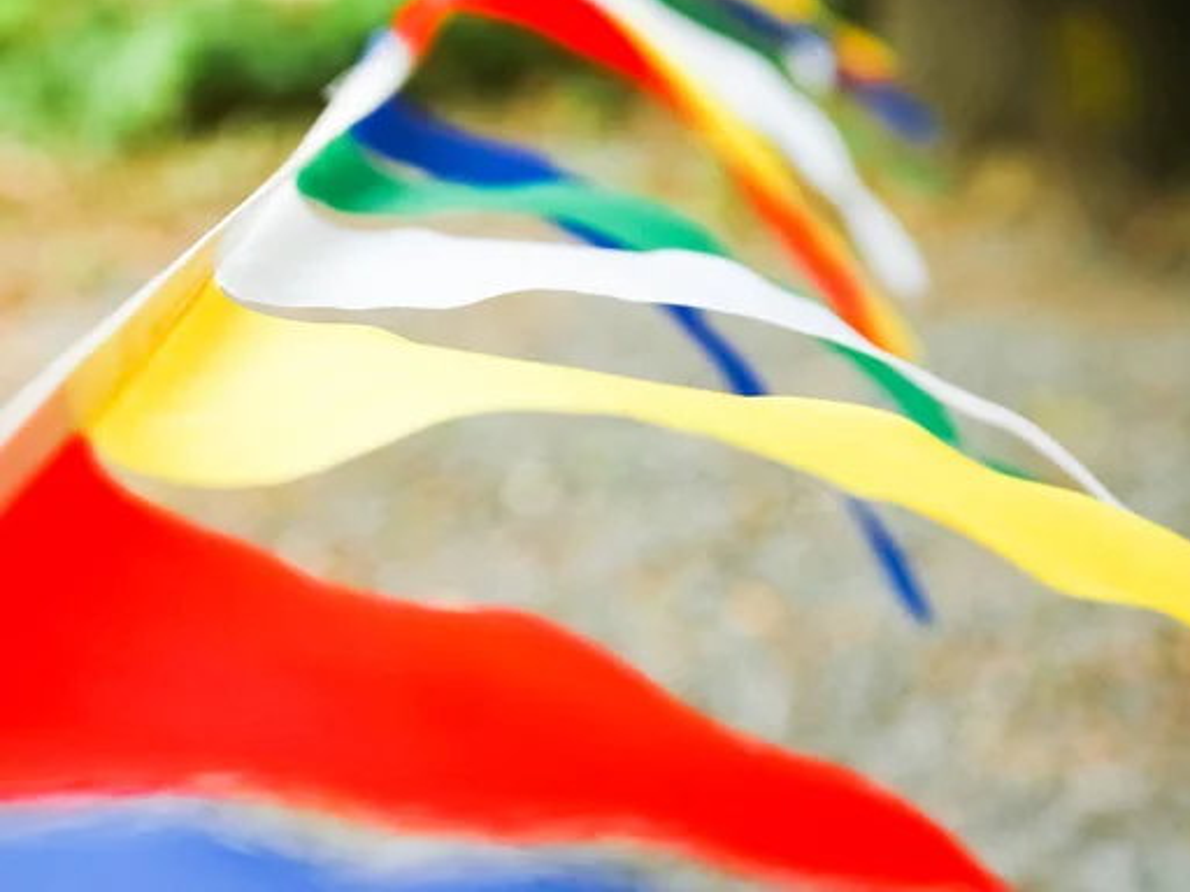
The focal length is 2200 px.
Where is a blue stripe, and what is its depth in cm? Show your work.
Pixel: (533, 168)
Edge pixels: (398, 98), (928, 605)
Span in pixels = sqrt((928 - 398)^2 + (605 - 98)^2) = 733 px
Physical span: about 27.1 cm
Depth = focal length * physical span / span in pixels = 2200 * 27.1 / 733 = 81.3 cm
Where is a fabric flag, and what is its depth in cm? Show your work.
Pixel: (568, 212)
Edge pixels: (368, 119), (926, 598)
Span in pixels = sqrt((926 - 368)^2 + (598 - 119)^2) = 735 px
Physical span: about 23.8 cm
Depth = focal length * physical span / span in pixels = 2200 * 23.8 / 735 = 71.2 cm
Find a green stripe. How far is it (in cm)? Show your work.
Pixel: (572, 207)
Edge pixels: (326, 147), (958, 435)
Span in pixels = sqrt((958 - 326)^2 + (435 - 147)^2) = 695 px
Physical span: about 21.8 cm
Depth = focal length * physical span / span in pixels = 2200 * 21.8 / 695 = 69.0 cm
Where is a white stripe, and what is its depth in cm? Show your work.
Pixel: (552, 268)
Edge pixels: (238, 240), (1109, 498)
Span in pixels = sqrt((1109 - 238)^2 + (498 - 240)^2) = 908 px
Physical span: about 24.1 cm
Depth = focal length * physical span / span in pixels = 2200 * 24.1 / 908 = 58.4 cm
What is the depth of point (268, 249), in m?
0.593
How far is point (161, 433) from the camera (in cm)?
54.8
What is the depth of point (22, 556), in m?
0.532
